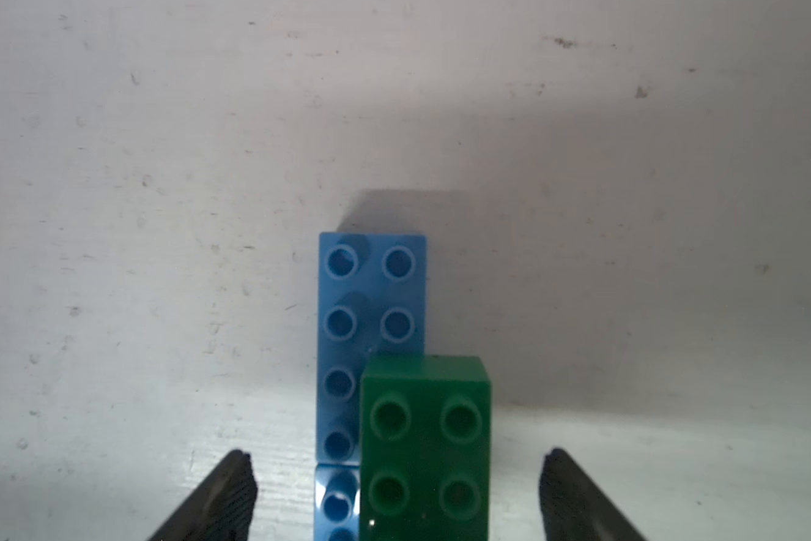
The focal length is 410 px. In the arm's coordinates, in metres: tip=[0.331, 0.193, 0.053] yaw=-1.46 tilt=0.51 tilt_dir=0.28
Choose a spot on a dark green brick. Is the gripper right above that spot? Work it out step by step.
Dark green brick: at (423, 483)
Where the gripper would land: (400, 467)
Error right in the picture ~ 0.005 m
Error up in the picture ~ -0.004 m
Picture right, in the arm's axes = (cos(yaw), sin(yaw)) = (cos(-1.46), sin(-1.46)) = (0.111, -0.994)
Picture up, in the arm's axes = (-sin(yaw), cos(yaw)) = (0.994, 0.111)
Move = error right * picture right + error up * picture up = 0.005 * (0.111, -0.994) + (-0.004) * (0.994, 0.111) = (-0.003, -0.005) m
Target = tip + move = (0.331, 0.193) + (-0.003, -0.005) = (0.328, 0.188) m
Length of the move = sqrt((-0.003)**2 + (-0.005)**2) = 0.006 m
Lined up (within 0.02 m)? 0.006 < 0.02, so yes
